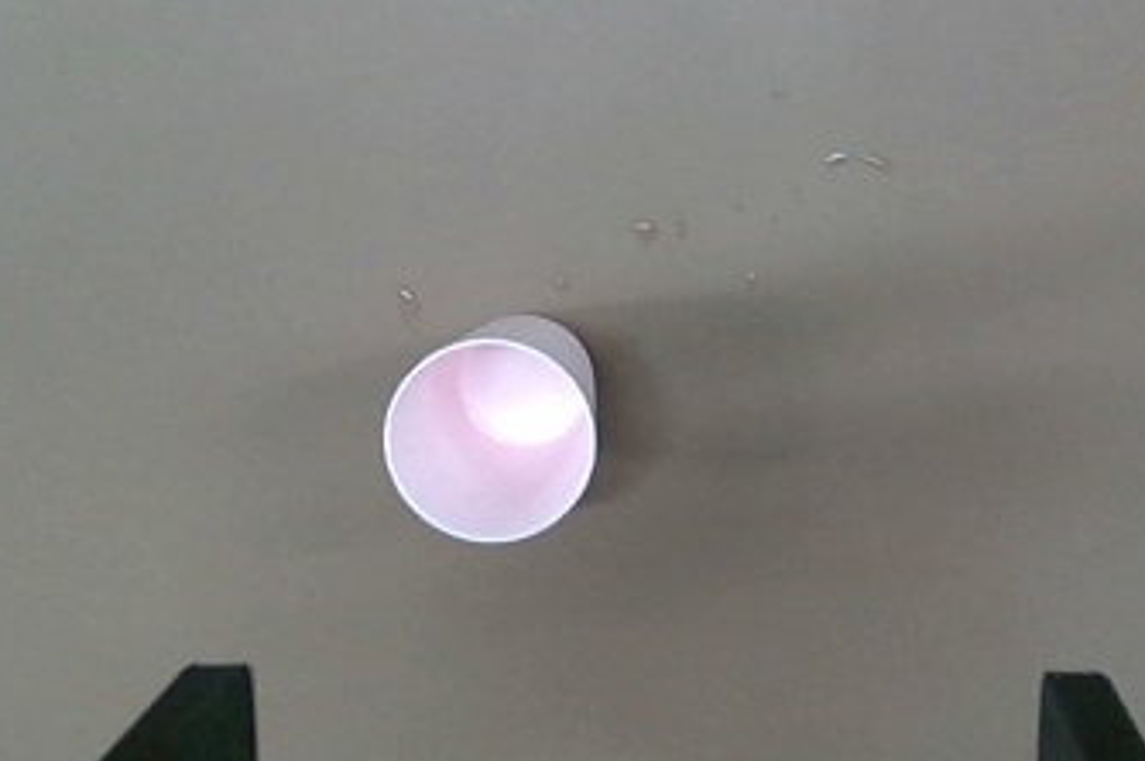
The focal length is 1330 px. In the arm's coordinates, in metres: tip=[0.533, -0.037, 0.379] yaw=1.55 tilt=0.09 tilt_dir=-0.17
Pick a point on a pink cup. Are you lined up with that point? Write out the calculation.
Pink cup: pixel (495, 416)
Going straight down, the gripper lands at: (724, 188)
Offset right in the picture: about -0.097 m
Offset up in the picture: about -0.093 m
Picture right, in the arm's axes = (cos(yaw), sin(yaw)) = (cos(1.55), sin(1.55)) = (0.021, 1.000)
Picture up, in the arm's axes = (-sin(yaw), cos(yaw)) = (-1.000, 0.021)
Move = offset right * picture right + offset up * picture up = -0.097 * (0.021, 1.000) + (-0.093) * (-1.000, 0.021) = (0.091, -0.099) m
New position = tip + move = (0.533, -0.037) + (0.091, -0.099) = (0.624, -0.136) m
Length of the move = sqrt(0.091^2 + (-0.099)^2) = 0.134 m
Lined up (within 0.02 m)? 0.134 >= 0.02, so no
